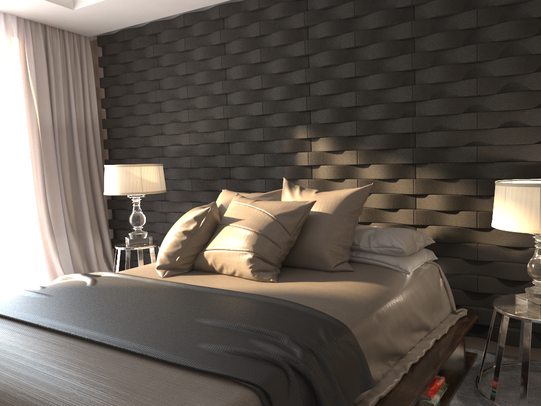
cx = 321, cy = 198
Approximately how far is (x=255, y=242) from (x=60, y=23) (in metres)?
3.16

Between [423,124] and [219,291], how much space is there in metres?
1.65

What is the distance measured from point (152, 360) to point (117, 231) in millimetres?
3438

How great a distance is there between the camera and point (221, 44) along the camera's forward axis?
3.77 m

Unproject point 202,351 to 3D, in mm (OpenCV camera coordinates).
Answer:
(-393, 504, 1527)

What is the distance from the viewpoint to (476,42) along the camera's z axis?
2776mm

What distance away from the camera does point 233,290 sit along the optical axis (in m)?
2.24

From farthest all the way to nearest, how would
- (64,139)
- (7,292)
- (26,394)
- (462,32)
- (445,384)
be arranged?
(64,139) → (7,292) → (462,32) → (445,384) → (26,394)

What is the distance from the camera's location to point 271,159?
3578mm

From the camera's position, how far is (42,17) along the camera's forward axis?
3.94m

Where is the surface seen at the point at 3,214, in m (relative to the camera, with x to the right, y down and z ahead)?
(-2.63, 0.14, 3.85)

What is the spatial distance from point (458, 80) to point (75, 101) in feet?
11.8

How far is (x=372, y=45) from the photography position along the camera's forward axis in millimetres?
3081

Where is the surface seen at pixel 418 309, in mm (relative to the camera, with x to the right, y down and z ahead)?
(501, 574, 2402)

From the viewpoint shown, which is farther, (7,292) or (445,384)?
(7,292)

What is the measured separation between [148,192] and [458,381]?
99.0 inches

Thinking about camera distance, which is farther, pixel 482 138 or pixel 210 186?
pixel 210 186

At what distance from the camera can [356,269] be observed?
2.58 metres

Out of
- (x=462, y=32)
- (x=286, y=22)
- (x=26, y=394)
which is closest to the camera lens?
(x=26, y=394)

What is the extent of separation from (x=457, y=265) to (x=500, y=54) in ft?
4.23

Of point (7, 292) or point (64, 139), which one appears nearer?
point (7, 292)

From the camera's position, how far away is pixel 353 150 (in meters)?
3.21

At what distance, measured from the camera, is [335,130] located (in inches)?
130
